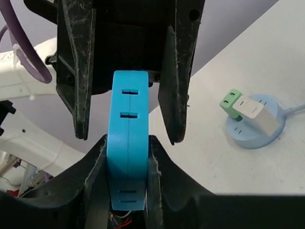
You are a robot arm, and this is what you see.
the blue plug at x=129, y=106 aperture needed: 1.6 centimetres
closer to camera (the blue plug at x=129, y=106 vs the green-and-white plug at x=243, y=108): the blue plug
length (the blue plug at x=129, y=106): 6.6 centimetres
